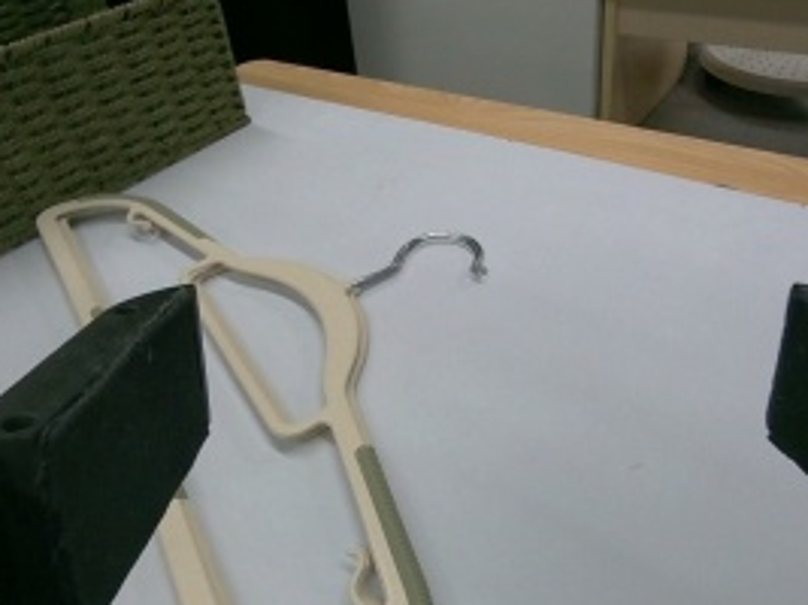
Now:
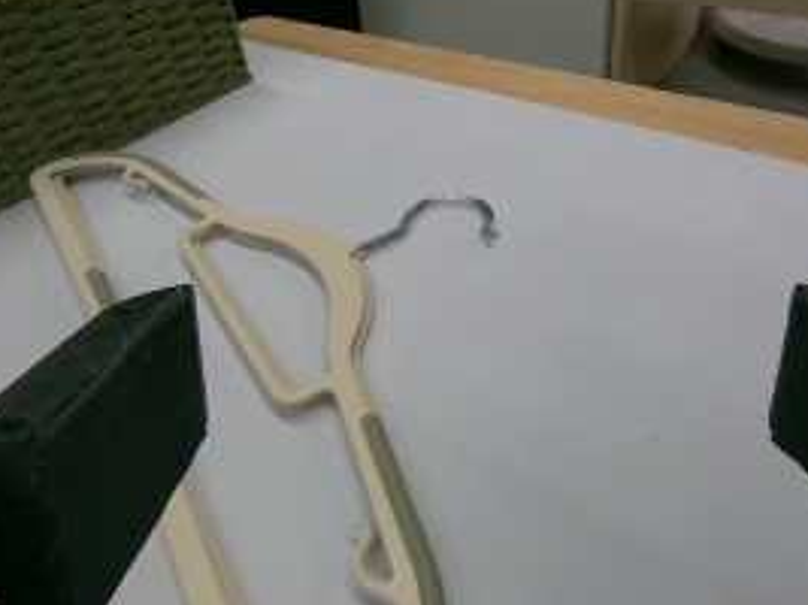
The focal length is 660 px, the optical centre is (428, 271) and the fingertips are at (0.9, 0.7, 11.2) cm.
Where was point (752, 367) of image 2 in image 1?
[740, 389]
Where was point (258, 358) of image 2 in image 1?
[257, 393]
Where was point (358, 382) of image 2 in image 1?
[353, 415]
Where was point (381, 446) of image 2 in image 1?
[375, 476]
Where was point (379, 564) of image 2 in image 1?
[373, 589]
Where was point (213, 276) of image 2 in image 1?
[213, 314]
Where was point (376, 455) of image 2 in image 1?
[370, 484]
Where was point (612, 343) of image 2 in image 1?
[599, 373]
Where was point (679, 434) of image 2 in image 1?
[670, 456]
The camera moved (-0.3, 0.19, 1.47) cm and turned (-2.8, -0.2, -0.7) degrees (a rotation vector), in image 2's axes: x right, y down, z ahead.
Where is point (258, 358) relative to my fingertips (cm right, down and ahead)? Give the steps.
Match in image 1: (257, 393)
Lens distortion: small
Corrected for the turn = (257, 393) rotated by (2.8, 0.2, 0.7) degrees = (259, 358)
Disparity in x = 259 − 258 = 1 px, too small to triangulate
Depth ≈ 29.2 cm
Right of the camera = (x − centre x) × depth ÷ focal length = (258 − 428) × 29.2 ÷ 660 = -7.5 cm
Down from the camera = (y − centre y) × depth ÷ focal length = (358 − 271) × 29.2 ÷ 660 = 3.8 cm
From the fingertips = (right, down, depth) − fingertips = (-7.5, 3.8, 29.2) − (0.9, 0.7, 11.2) = (-8.4, 3.1, 18.0) cm
Would the fingertips close on that exact spot? no
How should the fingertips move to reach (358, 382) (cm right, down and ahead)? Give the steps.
Match in image 1: (353, 415)
Lens distortion: small
Corrected for the turn = (353, 415) rotated by (2.8, 0.2, 0.7) degrees = (354, 381)
Disparity in x = 354 − 358 = -4 px, too small to triangulate
Depth ≈ 27.6 cm
Right of the camera = (x − centre x) × depth ÷ focal length = (358 − 428) × 27.6 ÷ 660 = -2.9 cm
Down from the camera = (y − centre y) × depth ÷ focal length = (382 − 271) × 27.6 ÷ 660 = 4.6 cm
From the fingertips = (right, down, depth) − fingertips = (-2.9, 4.6, 27.6) − (0.9, 0.7, 11.2) = (-3.8, 3.9, 16.4) cm
Would the fingertips close on that exact spot? no
